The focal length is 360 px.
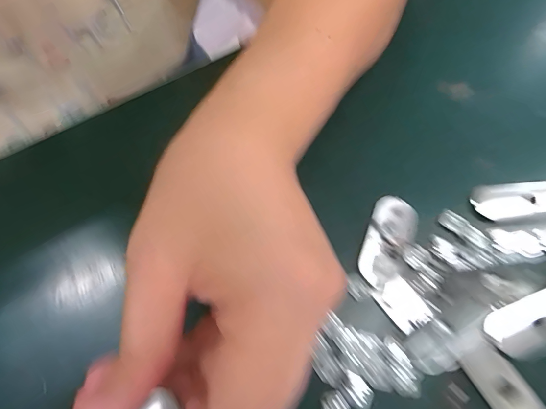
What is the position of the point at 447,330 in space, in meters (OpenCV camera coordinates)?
(0.082, 0.060, 0.172)

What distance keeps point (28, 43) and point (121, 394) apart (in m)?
0.182

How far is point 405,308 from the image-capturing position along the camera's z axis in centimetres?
17.8

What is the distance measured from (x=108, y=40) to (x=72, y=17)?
20mm

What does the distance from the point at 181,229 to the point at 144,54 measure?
15.9 centimetres

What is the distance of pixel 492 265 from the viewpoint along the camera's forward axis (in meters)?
0.183

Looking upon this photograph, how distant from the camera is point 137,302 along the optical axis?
111 millimetres

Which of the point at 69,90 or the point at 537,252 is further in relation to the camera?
the point at 69,90

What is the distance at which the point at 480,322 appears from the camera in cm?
17.2

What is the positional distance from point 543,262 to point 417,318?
0.234 feet

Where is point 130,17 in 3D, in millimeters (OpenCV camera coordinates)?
(-80, -104, 198)

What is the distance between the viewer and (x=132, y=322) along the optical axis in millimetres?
112

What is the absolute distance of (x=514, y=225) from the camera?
19.3cm

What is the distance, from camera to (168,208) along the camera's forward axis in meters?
0.111

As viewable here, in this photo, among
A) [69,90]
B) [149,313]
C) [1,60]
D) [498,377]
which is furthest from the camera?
[69,90]

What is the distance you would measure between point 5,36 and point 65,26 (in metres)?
0.029

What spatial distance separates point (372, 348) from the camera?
172 mm

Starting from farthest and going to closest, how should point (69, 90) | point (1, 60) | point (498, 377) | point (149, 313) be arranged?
point (69, 90) > point (1, 60) > point (498, 377) > point (149, 313)

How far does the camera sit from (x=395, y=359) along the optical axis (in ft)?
0.551

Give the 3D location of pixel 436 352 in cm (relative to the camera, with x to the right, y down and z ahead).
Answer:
(7.6, 6.9, 16.9)

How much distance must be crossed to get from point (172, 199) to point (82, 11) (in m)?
0.139

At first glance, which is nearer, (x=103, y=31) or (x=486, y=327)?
(x=486, y=327)

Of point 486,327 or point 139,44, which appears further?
point 139,44
